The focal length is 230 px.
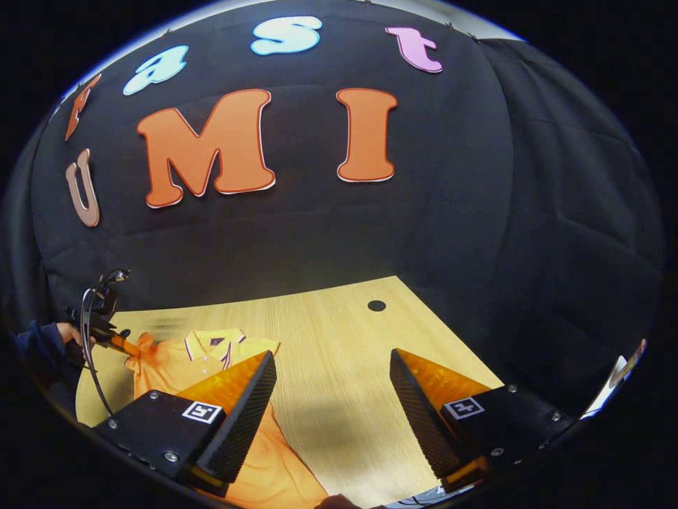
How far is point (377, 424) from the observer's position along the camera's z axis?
0.26 metres

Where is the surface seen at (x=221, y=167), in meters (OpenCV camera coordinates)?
(-0.267, -0.232, 0.436)

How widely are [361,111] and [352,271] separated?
0.52m

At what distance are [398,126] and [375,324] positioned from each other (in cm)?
57.4

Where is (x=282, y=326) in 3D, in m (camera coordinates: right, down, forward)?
(-0.143, 0.208, 0.535)

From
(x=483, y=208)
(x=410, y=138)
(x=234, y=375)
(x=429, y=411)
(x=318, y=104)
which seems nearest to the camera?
(x=429, y=411)

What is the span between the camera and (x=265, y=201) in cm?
51.4

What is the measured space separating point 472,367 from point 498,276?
1.408 ft

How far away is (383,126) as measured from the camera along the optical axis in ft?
1.56

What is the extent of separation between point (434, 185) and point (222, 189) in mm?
575

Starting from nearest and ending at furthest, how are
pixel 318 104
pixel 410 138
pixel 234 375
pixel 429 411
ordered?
pixel 429 411
pixel 234 375
pixel 318 104
pixel 410 138

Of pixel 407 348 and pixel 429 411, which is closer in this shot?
pixel 429 411

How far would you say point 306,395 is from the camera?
1.094 feet

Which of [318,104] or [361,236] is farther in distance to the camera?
[361,236]

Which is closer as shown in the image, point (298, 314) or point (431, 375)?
point (431, 375)

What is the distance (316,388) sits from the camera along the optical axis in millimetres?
351

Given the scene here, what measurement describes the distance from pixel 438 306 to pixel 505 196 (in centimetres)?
51.1

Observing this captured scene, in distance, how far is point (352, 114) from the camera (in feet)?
1.47

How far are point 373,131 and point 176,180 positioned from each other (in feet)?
1.63

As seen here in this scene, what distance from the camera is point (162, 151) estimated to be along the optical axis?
14.19 inches

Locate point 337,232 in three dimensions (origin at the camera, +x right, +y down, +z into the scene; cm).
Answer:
(-0.2, -6.8, 60.9)

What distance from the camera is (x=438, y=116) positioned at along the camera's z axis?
18.86 inches

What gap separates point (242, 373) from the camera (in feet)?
0.34
